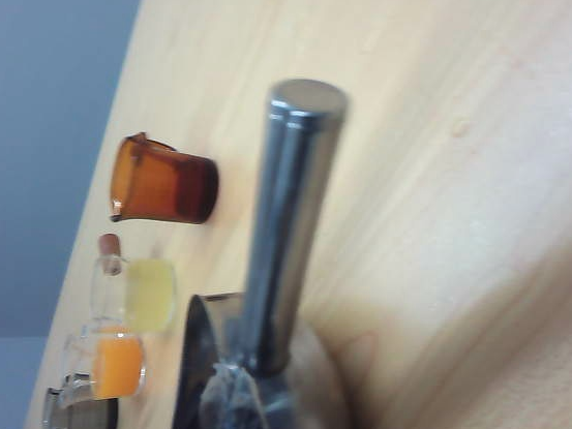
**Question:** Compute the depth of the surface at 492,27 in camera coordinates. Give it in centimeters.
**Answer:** 15.7 cm

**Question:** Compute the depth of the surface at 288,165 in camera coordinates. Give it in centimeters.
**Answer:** 10.9 cm

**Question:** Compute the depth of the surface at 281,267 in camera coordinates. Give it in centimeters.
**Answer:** 13.0 cm

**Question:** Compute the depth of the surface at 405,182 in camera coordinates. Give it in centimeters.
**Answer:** 18.2 cm

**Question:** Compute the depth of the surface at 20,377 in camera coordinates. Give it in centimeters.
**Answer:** 232.6 cm

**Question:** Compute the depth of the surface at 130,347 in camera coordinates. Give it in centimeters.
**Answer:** 41.7 cm

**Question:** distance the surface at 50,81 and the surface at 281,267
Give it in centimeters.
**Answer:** 175.1 cm

